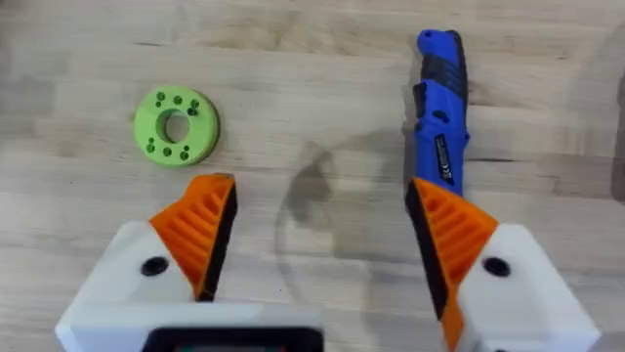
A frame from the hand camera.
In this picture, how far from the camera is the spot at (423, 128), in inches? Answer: I'd say 14.1in.
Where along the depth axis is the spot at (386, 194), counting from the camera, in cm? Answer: That's 39.6cm.
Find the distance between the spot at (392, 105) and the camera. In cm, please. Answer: The spot at (392, 105) sits about 39.4cm away.
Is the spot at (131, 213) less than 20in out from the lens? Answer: Yes.
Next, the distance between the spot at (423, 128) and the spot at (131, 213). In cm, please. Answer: The distance is about 33.8cm.
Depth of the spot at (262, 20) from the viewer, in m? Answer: Its depth is about 0.401m.
